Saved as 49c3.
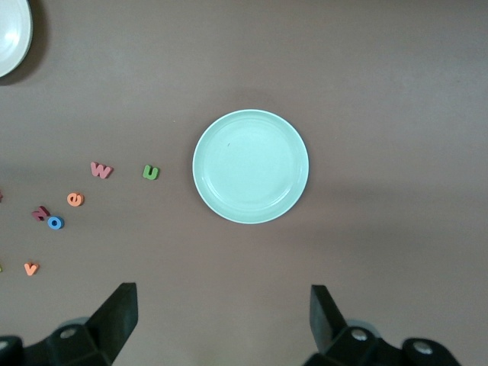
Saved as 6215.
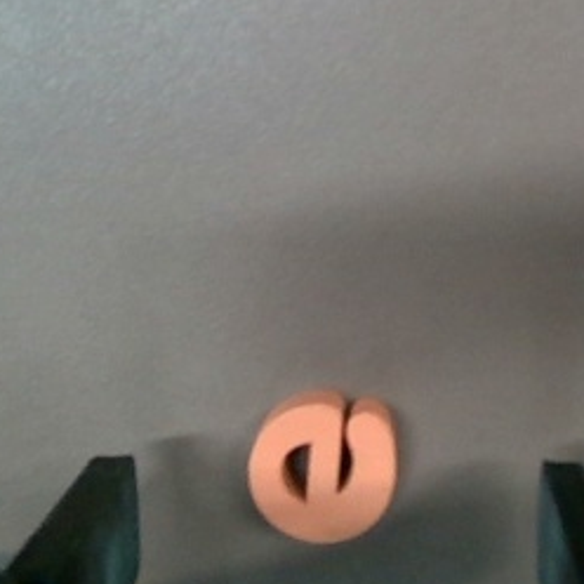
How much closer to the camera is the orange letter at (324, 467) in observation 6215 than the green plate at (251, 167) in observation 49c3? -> 0.366 meters
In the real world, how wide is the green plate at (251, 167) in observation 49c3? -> 0.200 meters
